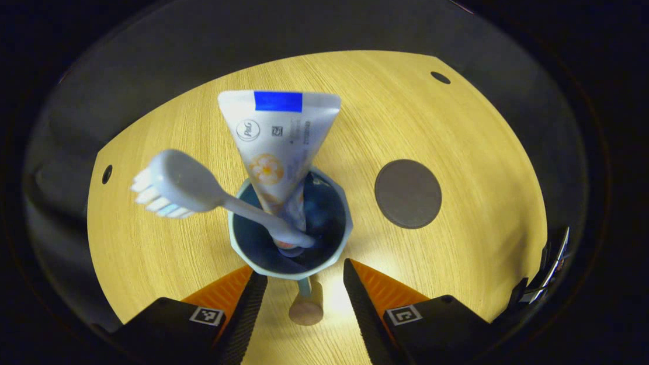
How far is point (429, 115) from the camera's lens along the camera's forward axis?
0.949ft

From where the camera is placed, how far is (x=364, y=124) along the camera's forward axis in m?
0.275

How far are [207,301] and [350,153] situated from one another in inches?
9.61

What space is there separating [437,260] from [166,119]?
0.593 m

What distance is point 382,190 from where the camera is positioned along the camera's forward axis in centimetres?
23.6

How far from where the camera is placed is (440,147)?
10.43 inches

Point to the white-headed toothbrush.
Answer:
(182, 187)

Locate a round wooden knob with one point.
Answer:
[305, 308]

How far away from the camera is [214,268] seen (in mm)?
195

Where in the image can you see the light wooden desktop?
[474, 152]

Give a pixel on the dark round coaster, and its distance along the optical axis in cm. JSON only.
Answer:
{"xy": [408, 194], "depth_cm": 23.3}

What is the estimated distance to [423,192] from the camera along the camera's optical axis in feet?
0.772

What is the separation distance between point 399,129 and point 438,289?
0.921 ft

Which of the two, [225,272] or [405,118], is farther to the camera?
[405,118]

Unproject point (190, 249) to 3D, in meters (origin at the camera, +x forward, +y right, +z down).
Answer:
(0.199, -0.188, 0.107)

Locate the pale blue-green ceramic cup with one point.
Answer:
[328, 220]

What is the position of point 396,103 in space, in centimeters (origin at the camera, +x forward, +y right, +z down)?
(29.6, 13.5, -16.4)

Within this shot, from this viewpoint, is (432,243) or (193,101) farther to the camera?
(193,101)

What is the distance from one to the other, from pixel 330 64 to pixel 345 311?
1.664 ft

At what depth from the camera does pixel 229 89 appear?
0.312m

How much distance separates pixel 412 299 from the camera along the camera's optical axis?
0.078 m
